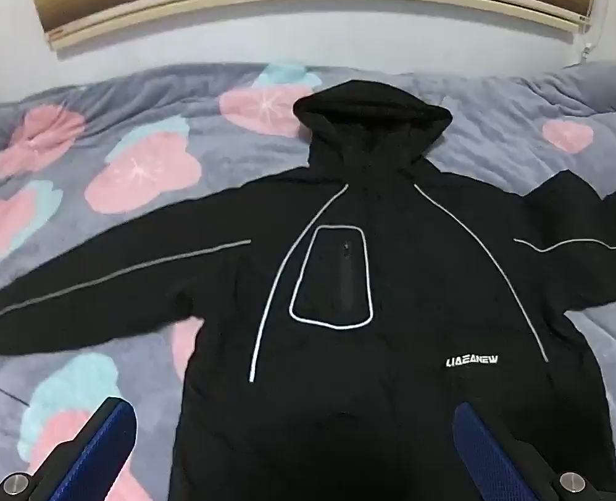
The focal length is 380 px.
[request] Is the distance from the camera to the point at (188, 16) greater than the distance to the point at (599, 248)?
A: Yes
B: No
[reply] A
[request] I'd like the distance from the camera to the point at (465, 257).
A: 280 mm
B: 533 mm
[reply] B
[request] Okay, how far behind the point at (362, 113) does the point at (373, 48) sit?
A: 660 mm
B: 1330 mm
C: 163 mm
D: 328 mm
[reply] C
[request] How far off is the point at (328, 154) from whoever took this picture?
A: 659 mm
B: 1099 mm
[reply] A
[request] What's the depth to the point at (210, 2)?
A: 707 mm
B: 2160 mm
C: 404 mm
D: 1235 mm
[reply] A
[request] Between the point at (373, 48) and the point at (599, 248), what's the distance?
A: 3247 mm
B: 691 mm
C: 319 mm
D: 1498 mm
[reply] B
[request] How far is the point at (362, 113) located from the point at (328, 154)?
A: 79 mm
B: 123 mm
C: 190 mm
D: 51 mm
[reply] B
